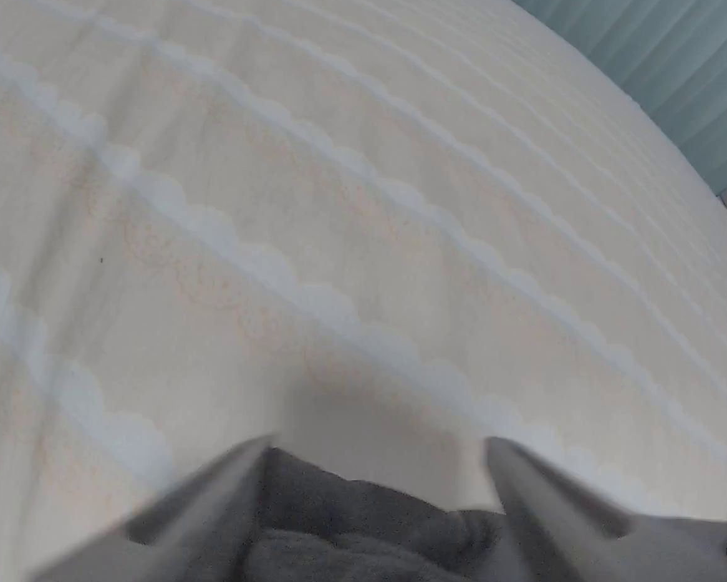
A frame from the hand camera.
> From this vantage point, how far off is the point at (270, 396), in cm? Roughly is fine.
About 11 centimetres
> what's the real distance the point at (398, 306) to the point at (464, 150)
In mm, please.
About 132 millimetres
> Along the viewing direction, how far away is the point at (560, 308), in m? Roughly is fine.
About 0.17 metres
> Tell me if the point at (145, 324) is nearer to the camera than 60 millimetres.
No
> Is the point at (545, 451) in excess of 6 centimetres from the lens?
Yes
